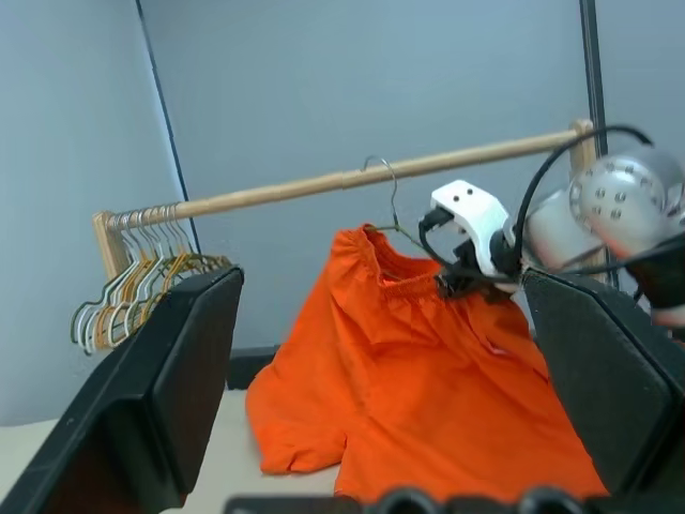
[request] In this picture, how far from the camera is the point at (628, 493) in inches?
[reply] around 2.6 inches
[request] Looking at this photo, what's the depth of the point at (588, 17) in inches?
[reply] around 41.0 inches
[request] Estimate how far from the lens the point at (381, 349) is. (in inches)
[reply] around 20.0 inches
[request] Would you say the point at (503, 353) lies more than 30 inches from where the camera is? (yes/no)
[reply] no
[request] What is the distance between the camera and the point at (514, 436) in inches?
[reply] around 16.3 inches
